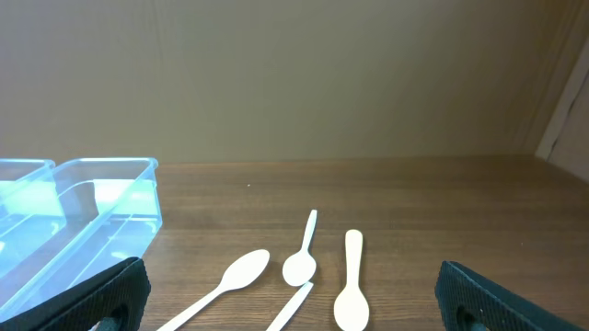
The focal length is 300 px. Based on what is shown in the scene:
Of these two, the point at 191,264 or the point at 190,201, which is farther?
the point at 190,201

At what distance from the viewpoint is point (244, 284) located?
32.8 cm

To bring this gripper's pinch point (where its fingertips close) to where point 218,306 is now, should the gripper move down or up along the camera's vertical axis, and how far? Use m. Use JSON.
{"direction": "down", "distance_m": 0.111}

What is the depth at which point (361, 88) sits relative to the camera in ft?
1.88

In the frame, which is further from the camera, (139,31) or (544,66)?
(544,66)

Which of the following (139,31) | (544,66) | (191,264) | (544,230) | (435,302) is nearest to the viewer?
(435,302)

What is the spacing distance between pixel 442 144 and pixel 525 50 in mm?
220

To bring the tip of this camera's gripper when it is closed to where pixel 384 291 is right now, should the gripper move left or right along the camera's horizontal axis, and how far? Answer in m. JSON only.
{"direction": "right", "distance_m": 0.099}

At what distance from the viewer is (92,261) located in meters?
0.31

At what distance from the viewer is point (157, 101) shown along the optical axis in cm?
57.1

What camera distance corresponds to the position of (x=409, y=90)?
22.63 inches

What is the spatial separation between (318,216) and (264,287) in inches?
5.95

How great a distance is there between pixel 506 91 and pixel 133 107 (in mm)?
728

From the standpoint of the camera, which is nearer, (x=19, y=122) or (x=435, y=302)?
(x=435, y=302)

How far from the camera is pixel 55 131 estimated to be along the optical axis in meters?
0.59

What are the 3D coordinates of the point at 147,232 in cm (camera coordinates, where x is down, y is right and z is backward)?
(9.2, -19.5, -40.3)

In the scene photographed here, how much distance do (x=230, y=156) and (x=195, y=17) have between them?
266 mm

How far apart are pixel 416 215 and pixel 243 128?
0.36 metres

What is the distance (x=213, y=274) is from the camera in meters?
0.34

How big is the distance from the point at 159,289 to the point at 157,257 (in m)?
0.05

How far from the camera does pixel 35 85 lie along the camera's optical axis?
1.809 ft

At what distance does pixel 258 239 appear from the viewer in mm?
401

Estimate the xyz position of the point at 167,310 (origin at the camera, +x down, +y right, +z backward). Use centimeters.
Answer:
(14.9, -12.7, -30.1)

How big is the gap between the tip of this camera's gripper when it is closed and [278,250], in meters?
0.30

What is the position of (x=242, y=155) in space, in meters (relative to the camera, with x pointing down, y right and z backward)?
(-0.018, -0.104, -0.629)

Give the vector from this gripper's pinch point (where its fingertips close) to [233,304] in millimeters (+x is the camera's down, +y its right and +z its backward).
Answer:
(110, -60, -211)

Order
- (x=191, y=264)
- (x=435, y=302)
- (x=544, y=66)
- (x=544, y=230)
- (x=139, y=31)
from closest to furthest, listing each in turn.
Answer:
(x=435, y=302) < (x=191, y=264) < (x=544, y=230) < (x=139, y=31) < (x=544, y=66)
